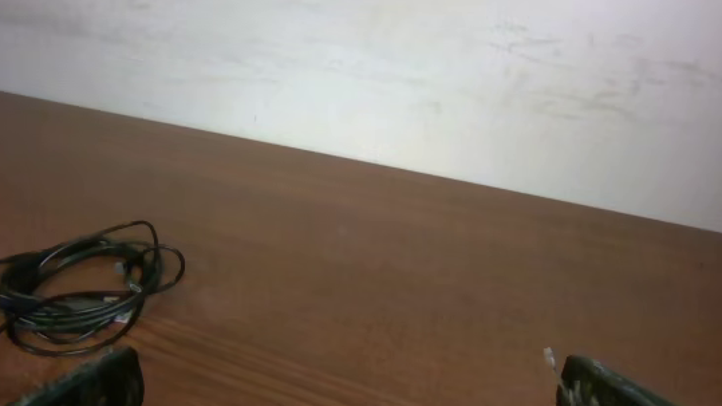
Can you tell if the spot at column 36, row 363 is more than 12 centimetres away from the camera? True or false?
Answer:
True
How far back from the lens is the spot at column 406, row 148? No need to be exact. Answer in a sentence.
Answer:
The spot at column 406, row 148 lies at roughly 63 centimetres from the camera.
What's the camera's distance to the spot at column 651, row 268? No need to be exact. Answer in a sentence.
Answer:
In camera coordinates, the spot at column 651, row 268 has a depth of 47 centimetres.
